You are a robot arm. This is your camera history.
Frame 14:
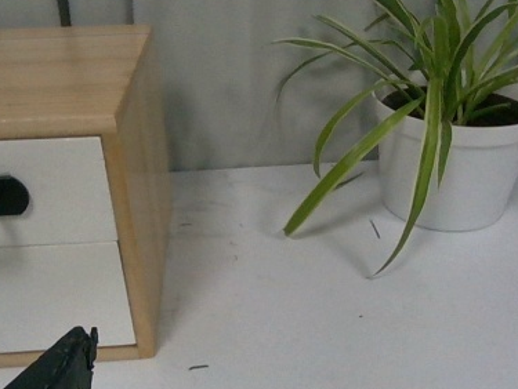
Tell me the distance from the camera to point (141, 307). 42.1 cm
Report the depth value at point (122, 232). 38.2 cm
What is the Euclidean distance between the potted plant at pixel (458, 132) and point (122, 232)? 32.5 cm
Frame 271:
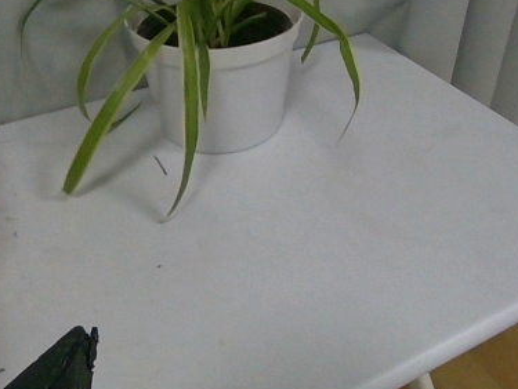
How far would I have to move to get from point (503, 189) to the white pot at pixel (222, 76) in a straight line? 30.1 cm
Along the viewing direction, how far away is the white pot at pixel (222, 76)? 51.9 cm
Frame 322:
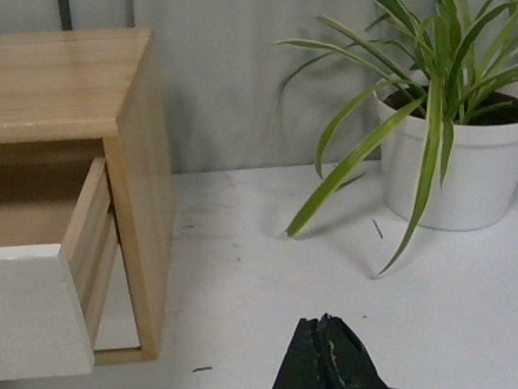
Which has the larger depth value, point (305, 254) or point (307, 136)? Point (307, 136)
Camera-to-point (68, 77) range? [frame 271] 62.4 cm
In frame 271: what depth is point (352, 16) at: 74.6 cm
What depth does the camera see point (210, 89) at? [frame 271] 52.8 cm
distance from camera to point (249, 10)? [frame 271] 58.5 cm
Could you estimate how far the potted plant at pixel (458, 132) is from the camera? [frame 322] 52.0 cm
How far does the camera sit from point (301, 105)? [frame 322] 66.9 cm
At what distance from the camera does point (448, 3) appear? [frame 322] 53.9 cm
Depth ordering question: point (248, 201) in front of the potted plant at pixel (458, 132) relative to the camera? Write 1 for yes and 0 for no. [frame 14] 0
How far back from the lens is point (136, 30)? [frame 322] 55.2 cm
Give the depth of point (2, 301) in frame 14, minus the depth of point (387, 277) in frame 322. -12.3 cm
